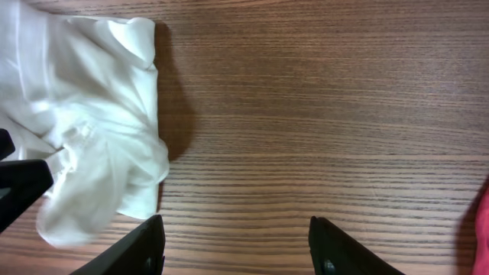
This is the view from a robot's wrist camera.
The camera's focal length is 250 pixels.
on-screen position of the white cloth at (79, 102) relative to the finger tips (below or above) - Above
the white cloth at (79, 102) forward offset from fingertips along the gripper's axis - 3.6 inches
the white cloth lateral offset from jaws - Left: 4.5 inches
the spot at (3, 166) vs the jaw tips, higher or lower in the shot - Higher
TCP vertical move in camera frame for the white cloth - Up
